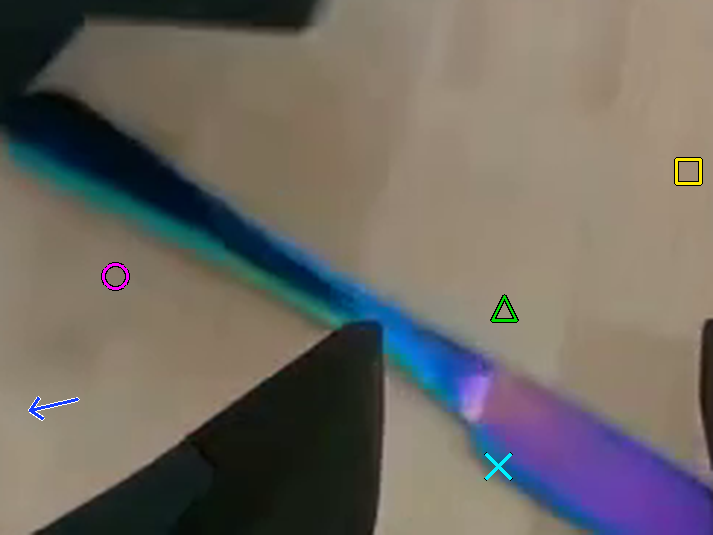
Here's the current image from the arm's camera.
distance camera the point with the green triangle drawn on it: Estimated at 201 millimeters.
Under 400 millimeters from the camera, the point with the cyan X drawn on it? yes
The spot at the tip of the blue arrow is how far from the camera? It's roughly 197 millimeters from the lens.
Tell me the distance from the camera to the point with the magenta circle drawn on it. Roughly 207 millimeters from the viewpoint.
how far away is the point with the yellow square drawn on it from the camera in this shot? Roughly 212 millimeters.
